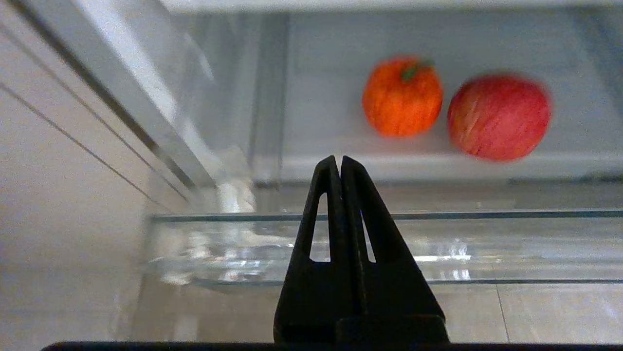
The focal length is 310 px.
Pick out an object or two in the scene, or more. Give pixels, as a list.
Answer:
- green stem [409,73]
- fridge drawer [448,249]
- red apple [498,117]

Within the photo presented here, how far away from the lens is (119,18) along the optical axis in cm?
19.5

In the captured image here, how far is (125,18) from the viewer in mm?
198
